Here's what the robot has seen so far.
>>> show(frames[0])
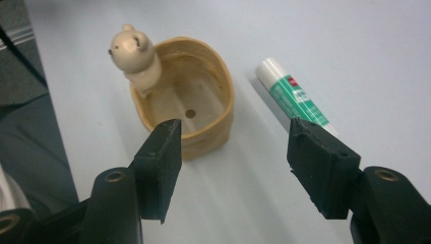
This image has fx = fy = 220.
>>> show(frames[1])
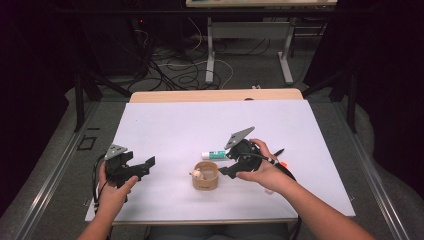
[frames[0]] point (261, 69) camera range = 21.6 centimetres
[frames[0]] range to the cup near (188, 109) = 21.9 centimetres
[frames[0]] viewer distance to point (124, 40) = 12.7 centimetres
